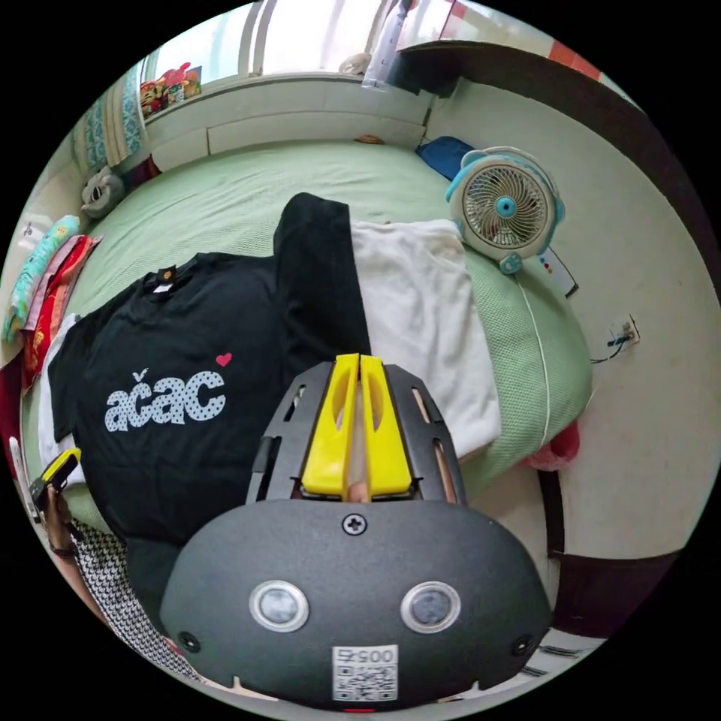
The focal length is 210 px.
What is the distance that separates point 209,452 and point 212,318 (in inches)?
9.28

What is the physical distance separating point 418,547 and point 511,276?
2.253 ft

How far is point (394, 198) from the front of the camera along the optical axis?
56.0 centimetres

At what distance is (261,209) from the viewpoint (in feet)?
1.517

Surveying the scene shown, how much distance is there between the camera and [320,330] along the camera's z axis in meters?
0.208

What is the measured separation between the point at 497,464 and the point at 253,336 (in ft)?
1.678

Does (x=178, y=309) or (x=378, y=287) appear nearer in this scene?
(x=378, y=287)

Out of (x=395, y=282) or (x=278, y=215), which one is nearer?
(x=395, y=282)

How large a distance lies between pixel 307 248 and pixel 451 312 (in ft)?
0.665

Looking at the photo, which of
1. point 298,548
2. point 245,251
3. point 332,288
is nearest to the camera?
point 298,548

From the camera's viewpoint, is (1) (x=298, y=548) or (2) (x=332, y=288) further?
(2) (x=332, y=288)

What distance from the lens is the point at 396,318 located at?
0.782 feet

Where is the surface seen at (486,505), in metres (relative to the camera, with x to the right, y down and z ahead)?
(0.612, 0.687, 0.790)

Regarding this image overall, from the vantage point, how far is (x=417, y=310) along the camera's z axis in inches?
10.02

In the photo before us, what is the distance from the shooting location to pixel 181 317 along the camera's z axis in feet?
1.034

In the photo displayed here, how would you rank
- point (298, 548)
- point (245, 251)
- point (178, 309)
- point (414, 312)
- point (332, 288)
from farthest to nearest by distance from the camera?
point (245, 251) → point (178, 309) → point (414, 312) → point (332, 288) → point (298, 548)

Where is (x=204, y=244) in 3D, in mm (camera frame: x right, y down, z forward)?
(-393, -303, 385)

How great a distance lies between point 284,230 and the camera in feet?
0.749

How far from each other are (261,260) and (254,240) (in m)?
0.086

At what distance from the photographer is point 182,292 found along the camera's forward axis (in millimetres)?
329

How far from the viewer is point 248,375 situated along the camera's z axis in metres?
0.304

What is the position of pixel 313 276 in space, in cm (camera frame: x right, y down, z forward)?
(-5.2, -9.6, 21.1)

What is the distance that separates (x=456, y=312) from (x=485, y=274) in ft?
1.034
